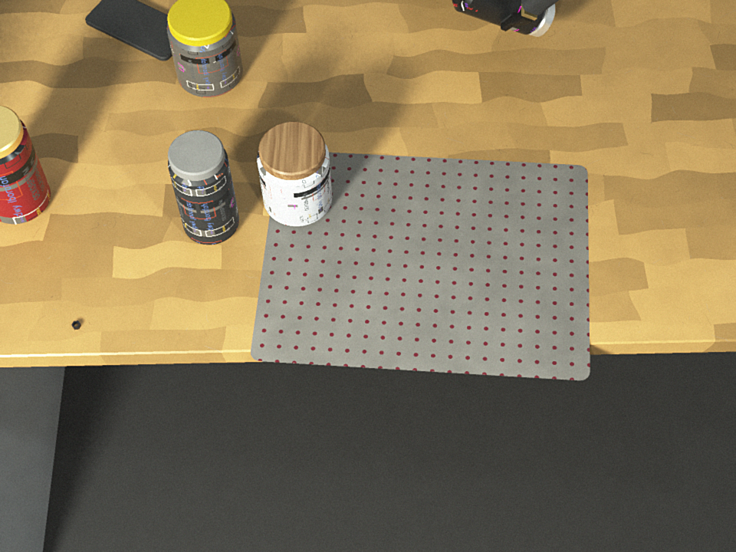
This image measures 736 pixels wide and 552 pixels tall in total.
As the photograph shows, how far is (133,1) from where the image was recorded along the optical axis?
5.995 ft

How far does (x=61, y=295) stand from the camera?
1590mm

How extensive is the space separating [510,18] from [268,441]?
1.094m

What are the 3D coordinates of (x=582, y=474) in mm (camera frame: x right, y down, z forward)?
(399, 371, 2427)

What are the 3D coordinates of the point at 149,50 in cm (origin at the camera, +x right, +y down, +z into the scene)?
(-29.9, -30.9, 178.1)

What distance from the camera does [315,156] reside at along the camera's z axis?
1552 millimetres

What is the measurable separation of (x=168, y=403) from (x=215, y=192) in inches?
42.09

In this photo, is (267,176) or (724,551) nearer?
(267,176)

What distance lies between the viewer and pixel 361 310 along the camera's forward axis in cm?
157.0

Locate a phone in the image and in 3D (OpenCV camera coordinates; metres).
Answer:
(133, 25), at (-0.325, -0.347, 1.804)

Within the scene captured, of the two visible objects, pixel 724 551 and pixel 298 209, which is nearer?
pixel 298 209

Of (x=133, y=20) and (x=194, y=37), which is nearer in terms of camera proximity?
(x=194, y=37)

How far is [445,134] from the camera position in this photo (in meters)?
1.705

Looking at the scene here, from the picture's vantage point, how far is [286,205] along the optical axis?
1.590m

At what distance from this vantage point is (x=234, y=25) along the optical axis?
1682mm

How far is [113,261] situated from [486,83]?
1.801ft

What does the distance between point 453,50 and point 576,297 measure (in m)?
0.415

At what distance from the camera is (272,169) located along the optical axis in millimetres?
1545
